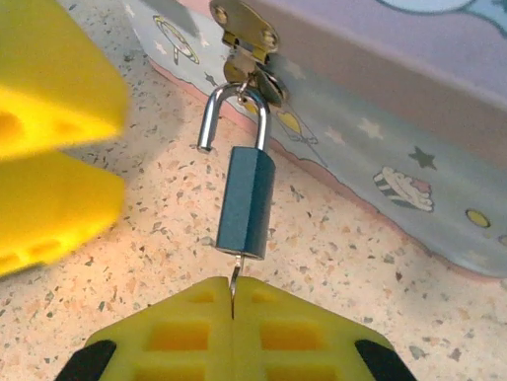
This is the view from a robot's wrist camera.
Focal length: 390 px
Do you know how far the fingertips are from the padlock at <246, 201> (centimeters)?
=> It's 2.4 centimeters.
sideways offset the tin at <405, 63> vs gripper
[centimeters]
=> 3.0 centimeters to the right, more or less.
I want to know how far the key at <234, 282> is from the camera. [centimeters]
=> The depth is 8.8 centimeters.
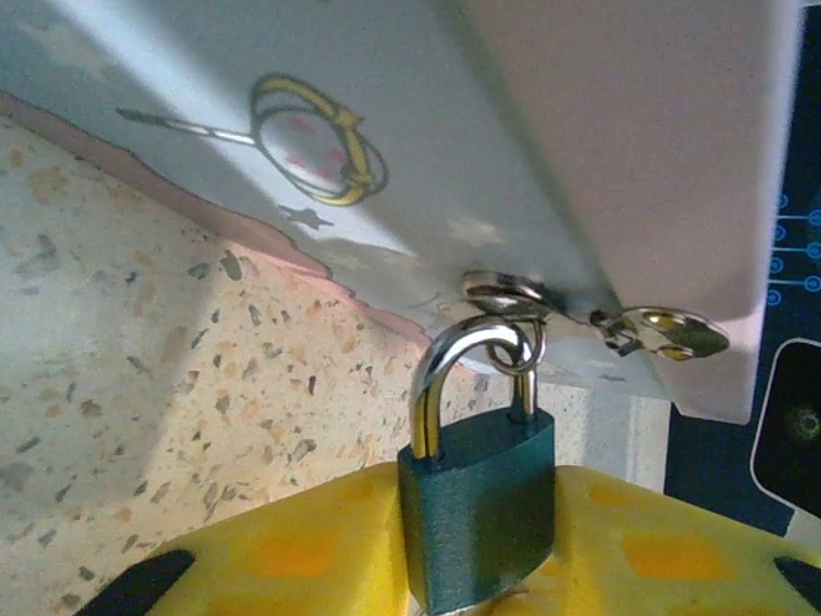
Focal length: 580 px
Do you know how far the fingertips are from the padlock at <474, 513> (centimeters)?
=> It's 1.2 centimeters.
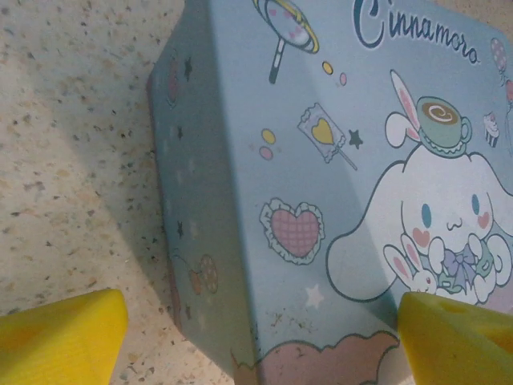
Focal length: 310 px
Do you know how far the fingertips are from the lid at <321, 160> (centimeters)?
=> It's 4.7 centimeters.
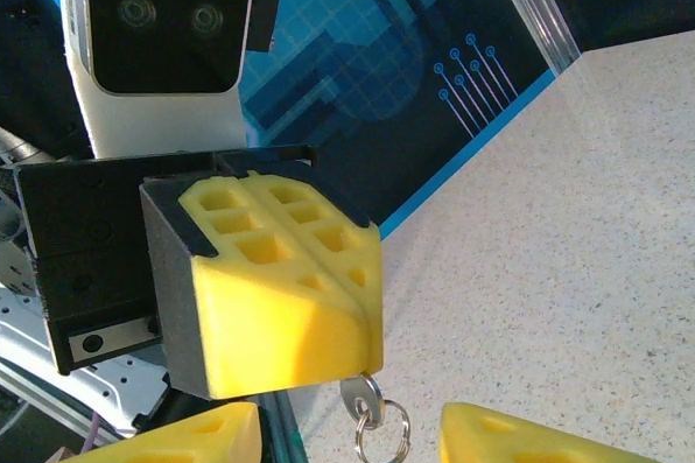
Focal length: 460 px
Do you know how far the fingertips are from the key at <359, 393> (centimeters)?
=> It's 0.9 centimeters.
